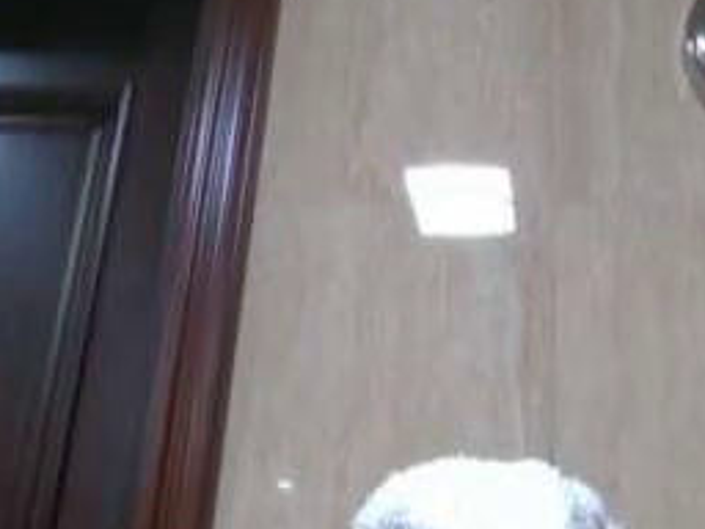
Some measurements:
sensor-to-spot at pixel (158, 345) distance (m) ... 0.711
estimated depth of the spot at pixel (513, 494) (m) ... 0.181
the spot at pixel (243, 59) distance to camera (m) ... 0.781
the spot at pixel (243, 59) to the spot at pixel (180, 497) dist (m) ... 0.284
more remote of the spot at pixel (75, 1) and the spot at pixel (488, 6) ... spot at pixel (75, 1)
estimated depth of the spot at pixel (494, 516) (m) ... 0.177
